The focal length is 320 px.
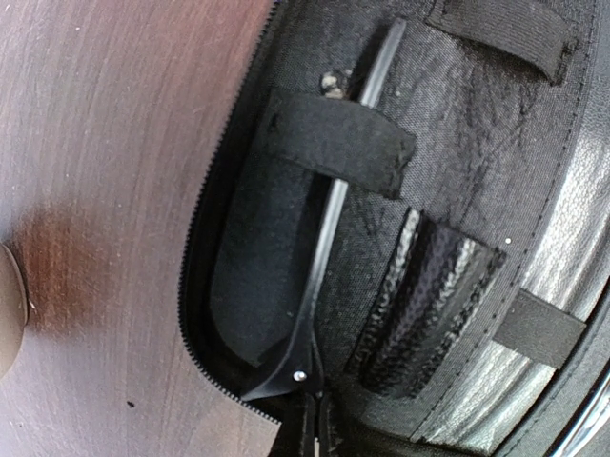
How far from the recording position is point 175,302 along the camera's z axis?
0.369ft

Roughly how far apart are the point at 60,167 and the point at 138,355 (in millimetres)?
97

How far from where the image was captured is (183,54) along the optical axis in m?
0.097

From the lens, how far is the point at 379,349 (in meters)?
0.092

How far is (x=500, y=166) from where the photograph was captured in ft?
0.249

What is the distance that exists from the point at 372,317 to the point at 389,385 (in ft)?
0.077

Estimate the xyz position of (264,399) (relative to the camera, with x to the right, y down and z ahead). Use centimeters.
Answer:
(-1.7, 5.5, 10.0)

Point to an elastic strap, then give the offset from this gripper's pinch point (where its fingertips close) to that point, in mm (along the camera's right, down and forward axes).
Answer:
[334, 143], offset (4, -77, -13)

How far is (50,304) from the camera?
136mm

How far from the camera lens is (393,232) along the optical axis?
87 millimetres

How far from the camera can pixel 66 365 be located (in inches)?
5.61

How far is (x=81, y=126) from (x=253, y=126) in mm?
89

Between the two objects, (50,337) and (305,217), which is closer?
(305,217)

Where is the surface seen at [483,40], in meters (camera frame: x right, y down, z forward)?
(0.047, -0.054, 0.068)

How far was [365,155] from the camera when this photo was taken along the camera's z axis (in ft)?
0.258

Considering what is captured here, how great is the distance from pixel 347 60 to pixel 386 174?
35 mm

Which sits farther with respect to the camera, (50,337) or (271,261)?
(50,337)
